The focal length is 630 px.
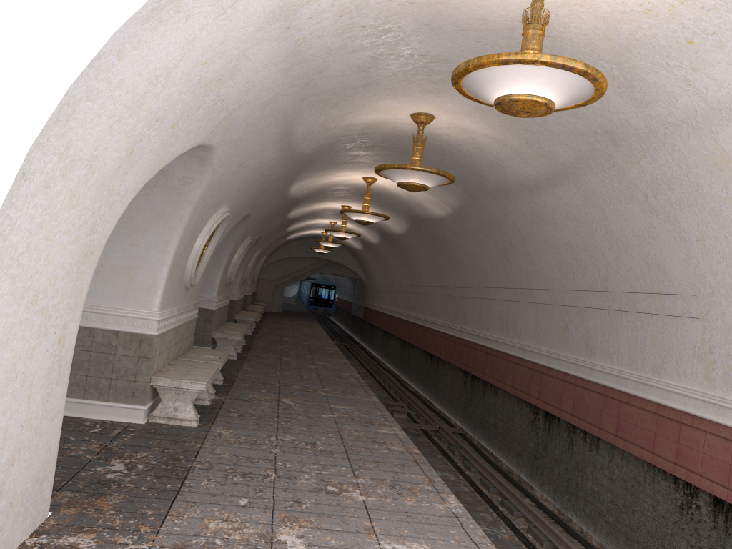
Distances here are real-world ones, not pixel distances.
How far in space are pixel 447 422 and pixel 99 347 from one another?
9450 mm

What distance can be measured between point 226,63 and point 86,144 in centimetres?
128

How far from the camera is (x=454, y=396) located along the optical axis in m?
15.2

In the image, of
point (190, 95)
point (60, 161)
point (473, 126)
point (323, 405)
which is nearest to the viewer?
point (60, 161)

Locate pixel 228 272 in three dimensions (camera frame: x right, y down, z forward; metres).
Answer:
(-3.05, -0.04, 14.07)

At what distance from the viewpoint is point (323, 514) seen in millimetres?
4926

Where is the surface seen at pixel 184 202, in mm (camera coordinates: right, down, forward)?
(-1896, -752, 6632)

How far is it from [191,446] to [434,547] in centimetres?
283

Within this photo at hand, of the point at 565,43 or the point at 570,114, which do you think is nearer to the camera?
the point at 565,43

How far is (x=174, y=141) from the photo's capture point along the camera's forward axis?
456cm

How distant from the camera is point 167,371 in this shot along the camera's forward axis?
7499 millimetres

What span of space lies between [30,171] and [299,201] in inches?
486

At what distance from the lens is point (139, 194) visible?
6.57 metres

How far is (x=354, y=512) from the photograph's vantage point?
5.07 metres

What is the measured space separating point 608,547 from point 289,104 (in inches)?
255

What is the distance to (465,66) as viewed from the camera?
13.1 ft

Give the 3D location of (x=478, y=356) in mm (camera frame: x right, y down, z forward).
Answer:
(2391, 1738, 13460)

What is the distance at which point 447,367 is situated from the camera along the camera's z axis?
16.1 m

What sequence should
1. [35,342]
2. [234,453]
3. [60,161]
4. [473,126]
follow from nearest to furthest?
[60,161], [35,342], [234,453], [473,126]

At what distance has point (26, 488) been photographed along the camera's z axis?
147 inches

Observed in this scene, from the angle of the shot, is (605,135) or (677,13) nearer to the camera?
(677,13)

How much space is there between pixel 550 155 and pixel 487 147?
1099mm

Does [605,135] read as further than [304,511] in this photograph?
Yes
